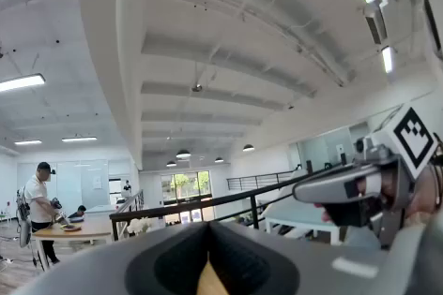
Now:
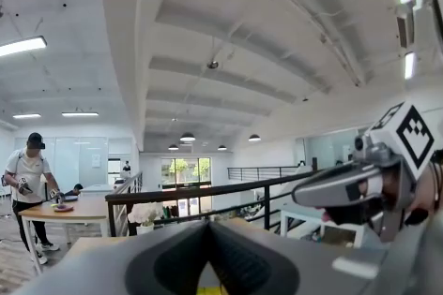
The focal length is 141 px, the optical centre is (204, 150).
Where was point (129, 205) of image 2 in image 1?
[130, 221]
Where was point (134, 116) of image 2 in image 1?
[129, 137]
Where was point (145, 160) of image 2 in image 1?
[144, 178]
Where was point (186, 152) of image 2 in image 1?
[184, 167]
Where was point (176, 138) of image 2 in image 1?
[173, 154]
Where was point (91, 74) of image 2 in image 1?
[87, 101]
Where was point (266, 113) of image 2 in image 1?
[257, 123]
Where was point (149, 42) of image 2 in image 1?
[138, 70]
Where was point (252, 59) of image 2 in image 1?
[236, 75]
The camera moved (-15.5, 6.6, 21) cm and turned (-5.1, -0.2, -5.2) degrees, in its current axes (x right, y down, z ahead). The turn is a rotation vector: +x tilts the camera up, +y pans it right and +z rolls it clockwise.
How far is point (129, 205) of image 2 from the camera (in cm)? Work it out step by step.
Match in image 1: (130, 221)
Lens distortion: too large to triangulate
Depth by eye ≈ 97.8 cm
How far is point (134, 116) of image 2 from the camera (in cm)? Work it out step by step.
Match in image 1: (129, 137)
Lens distortion: too large to triangulate
Depth by eye ≈ 247.9 cm
